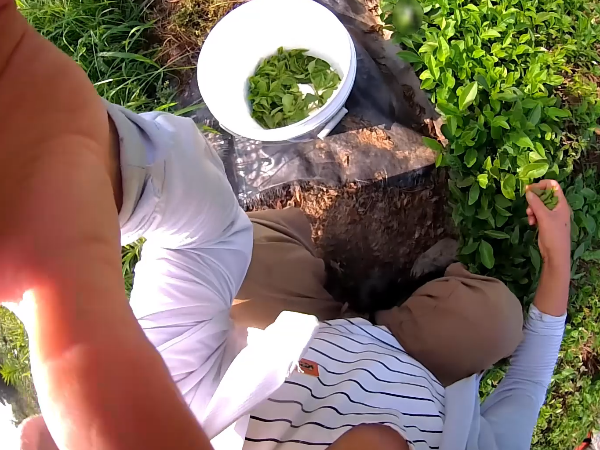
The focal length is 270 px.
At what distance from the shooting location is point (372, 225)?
638 mm

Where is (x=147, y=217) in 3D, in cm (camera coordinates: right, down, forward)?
(-8.2, -0.3, 12.9)

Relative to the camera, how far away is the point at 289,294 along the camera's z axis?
0.346 m

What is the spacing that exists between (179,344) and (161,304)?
0.117 feet

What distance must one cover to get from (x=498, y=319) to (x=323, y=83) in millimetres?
607

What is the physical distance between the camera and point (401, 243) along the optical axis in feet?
2.105

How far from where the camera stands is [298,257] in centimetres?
35.1

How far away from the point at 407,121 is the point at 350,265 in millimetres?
396

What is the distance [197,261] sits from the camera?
0.751 ft

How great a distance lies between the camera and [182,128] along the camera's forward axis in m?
0.142

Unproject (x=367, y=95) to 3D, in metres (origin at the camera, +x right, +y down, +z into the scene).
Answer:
(0.163, -0.304, 0.575)

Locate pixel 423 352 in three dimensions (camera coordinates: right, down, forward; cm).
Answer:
(18.6, 19.0, 34.1)

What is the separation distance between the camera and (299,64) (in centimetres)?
55.9

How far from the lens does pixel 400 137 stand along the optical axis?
58.1 cm

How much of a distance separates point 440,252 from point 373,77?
0.445m

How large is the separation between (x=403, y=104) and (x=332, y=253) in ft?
1.379

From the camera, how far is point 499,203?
368mm
